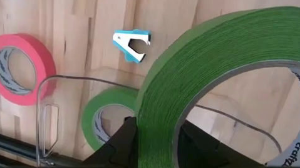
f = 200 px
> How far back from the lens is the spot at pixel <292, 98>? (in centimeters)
27.0
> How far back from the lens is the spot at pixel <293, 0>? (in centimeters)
24.2
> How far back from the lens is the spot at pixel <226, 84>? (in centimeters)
28.1
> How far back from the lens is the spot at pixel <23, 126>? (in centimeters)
37.7
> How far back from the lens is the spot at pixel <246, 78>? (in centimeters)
27.4
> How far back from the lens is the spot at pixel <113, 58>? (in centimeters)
30.4
